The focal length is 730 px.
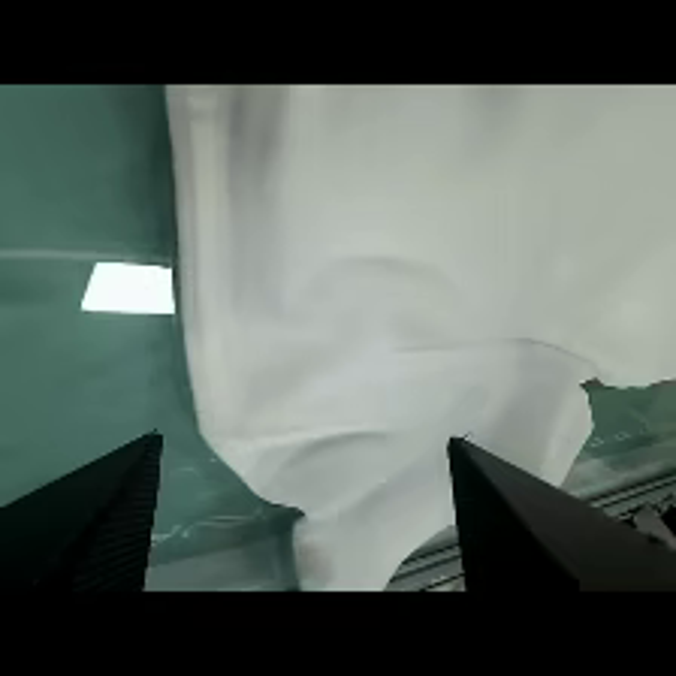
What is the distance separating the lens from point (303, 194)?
0.192 metres

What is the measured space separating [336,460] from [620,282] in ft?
0.517

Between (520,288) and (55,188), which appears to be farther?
(520,288)

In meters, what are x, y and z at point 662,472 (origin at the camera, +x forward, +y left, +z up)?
(0.615, -0.295, -0.104)

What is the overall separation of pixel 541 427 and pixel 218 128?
0.951 feet

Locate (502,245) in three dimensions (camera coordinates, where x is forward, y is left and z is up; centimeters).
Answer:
(26.1, -6.8, 3.8)

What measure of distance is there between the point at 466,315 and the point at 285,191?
114 mm

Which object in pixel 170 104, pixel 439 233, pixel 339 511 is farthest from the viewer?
pixel 339 511

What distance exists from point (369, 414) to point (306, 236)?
10.6 cm

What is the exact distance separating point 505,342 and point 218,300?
0.156 m

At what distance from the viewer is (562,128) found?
237 millimetres

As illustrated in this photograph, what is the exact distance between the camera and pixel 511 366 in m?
0.330

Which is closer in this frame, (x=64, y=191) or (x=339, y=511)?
(x=64, y=191)

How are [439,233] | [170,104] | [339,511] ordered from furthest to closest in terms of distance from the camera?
[339,511] > [439,233] > [170,104]

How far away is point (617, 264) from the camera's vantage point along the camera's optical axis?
1.056 ft

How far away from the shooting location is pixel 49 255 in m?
0.181

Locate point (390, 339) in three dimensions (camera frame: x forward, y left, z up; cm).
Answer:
(26.0, -2.7, 0.4)

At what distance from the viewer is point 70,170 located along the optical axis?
6.64 inches

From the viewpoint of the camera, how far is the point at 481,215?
0.242 metres

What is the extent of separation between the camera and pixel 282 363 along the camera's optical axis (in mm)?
233

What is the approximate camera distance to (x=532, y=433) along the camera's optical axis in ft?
1.296

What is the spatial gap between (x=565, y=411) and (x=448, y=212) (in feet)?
0.693
